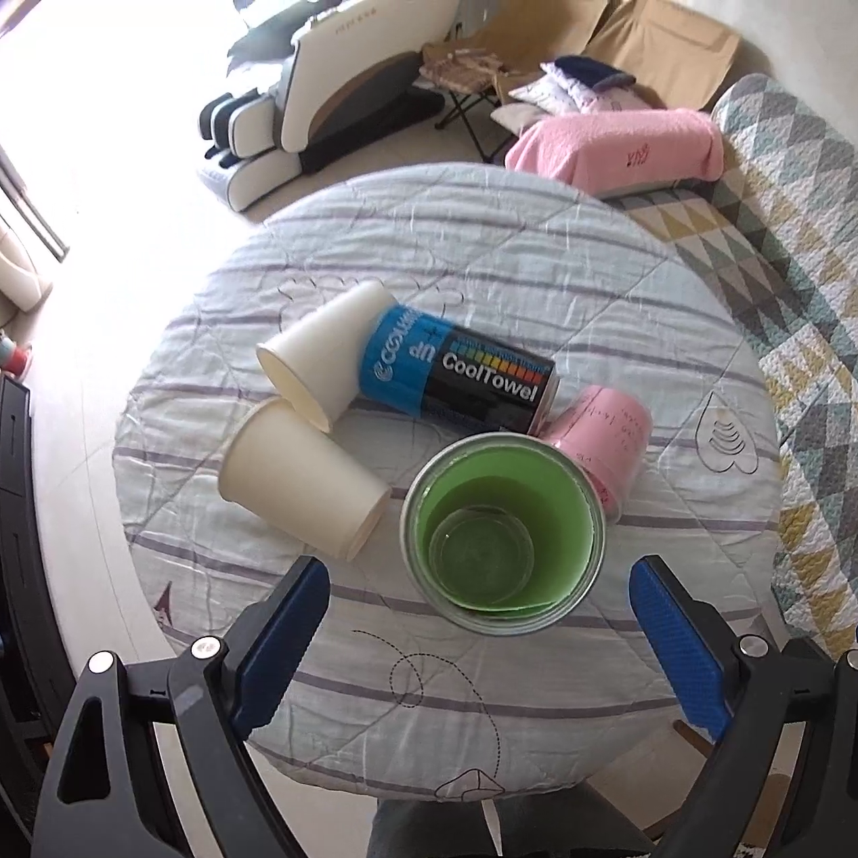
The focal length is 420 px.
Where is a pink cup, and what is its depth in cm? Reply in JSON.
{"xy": [598, 441], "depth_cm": 21.6}
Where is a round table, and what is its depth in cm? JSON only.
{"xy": [621, 285], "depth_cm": 32.7}
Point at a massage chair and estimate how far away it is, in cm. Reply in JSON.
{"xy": [324, 116], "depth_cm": 113.6}
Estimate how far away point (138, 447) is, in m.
0.260
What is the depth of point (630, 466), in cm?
22.3
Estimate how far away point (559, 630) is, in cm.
23.7
